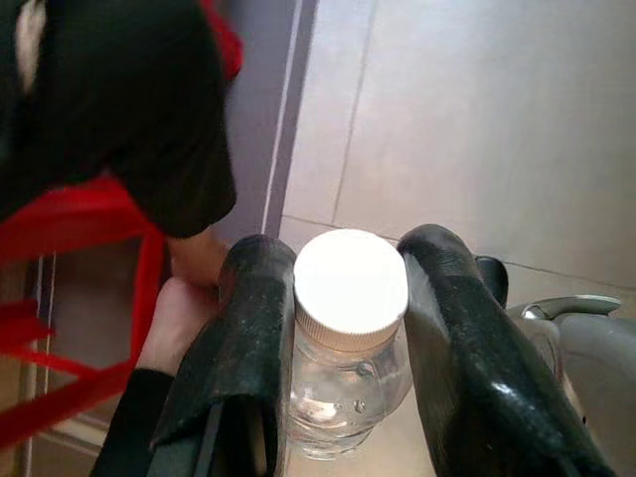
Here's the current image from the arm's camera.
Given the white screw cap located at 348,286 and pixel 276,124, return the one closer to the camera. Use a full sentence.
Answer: Looking at the white screw cap located at 348,286 and pixel 276,124, what sits nearer the lens is the white screw cap located at 348,286.
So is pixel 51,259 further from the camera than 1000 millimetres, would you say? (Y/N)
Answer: N
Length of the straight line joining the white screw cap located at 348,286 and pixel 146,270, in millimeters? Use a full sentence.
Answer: The segment joining the white screw cap located at 348,286 and pixel 146,270 has a length of 575 millimetres.
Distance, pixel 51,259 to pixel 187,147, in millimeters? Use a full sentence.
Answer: The actual distance between pixel 51,259 and pixel 187,147 is close to 664 millimetres.
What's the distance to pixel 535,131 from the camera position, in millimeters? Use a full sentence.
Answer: Pixel 535,131 appears at a camera distance of 581 millimetres.
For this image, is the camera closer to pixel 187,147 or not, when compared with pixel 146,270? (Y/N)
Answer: Y
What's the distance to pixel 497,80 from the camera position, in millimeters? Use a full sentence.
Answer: From the viewpoint of this photo, pixel 497,80 is 585 millimetres away.
